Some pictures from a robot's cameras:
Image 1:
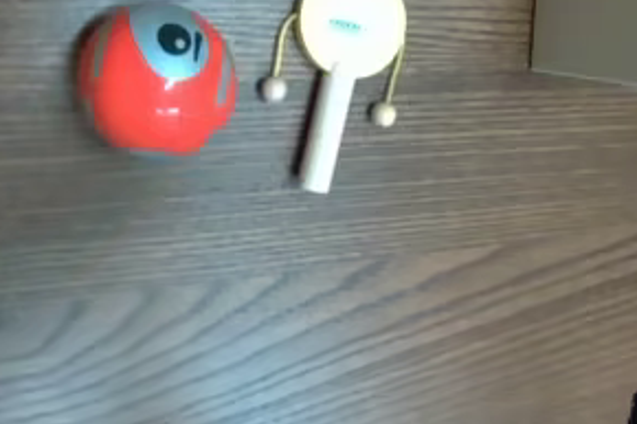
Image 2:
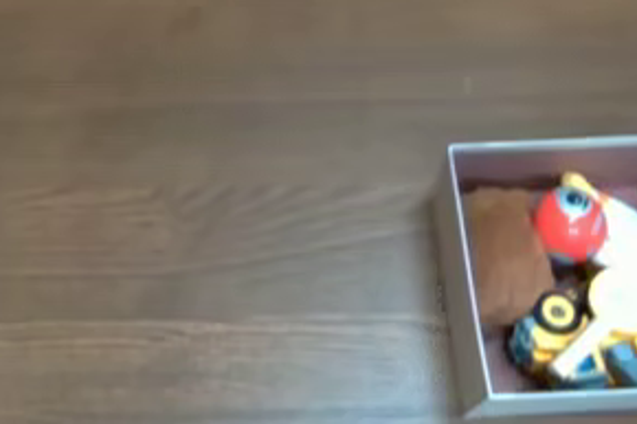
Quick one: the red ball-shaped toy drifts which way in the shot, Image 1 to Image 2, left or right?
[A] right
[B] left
A
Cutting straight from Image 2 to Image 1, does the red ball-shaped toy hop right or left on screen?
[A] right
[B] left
B
